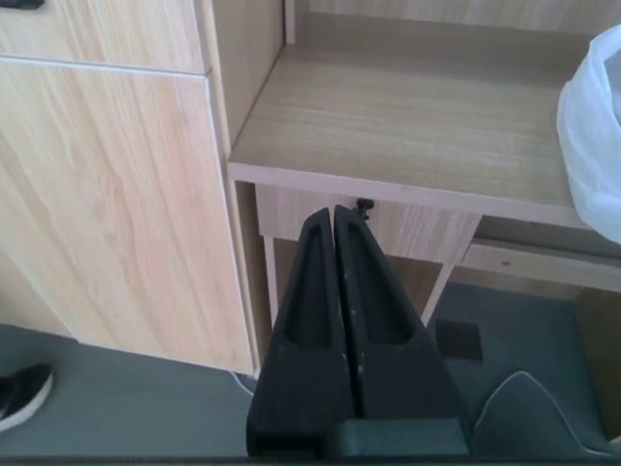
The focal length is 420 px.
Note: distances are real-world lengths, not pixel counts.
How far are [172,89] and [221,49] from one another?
0.224 ft

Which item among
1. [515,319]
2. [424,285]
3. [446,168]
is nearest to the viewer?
[446,168]

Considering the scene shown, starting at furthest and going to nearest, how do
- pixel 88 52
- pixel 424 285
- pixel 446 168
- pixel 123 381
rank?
1. pixel 123 381
2. pixel 424 285
3. pixel 446 168
4. pixel 88 52

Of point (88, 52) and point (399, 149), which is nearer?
point (88, 52)

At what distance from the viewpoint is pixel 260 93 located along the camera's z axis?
0.621 m

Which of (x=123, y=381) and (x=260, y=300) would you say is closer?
(x=260, y=300)

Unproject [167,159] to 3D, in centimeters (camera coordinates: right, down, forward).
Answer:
(-18.0, -9.1, 52.4)

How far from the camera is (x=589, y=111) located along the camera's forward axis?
0.465 m

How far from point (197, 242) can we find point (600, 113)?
52.8cm

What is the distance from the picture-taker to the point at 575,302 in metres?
1.238

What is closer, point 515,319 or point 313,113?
point 313,113

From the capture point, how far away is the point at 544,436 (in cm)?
101.3

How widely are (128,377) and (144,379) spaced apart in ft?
0.129

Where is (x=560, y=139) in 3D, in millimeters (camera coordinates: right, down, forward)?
(294, -110, 509)

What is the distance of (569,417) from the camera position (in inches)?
41.15

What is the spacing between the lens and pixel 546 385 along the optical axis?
1.088 m

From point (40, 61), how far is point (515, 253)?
62.8cm

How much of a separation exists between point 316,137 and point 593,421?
3.338 feet

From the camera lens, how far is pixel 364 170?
0.522m

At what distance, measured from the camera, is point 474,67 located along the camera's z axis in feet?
2.270

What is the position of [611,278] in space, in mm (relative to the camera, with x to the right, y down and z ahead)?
(416, 64, 598)

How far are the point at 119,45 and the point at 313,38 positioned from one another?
400 mm

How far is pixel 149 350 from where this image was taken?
951 mm
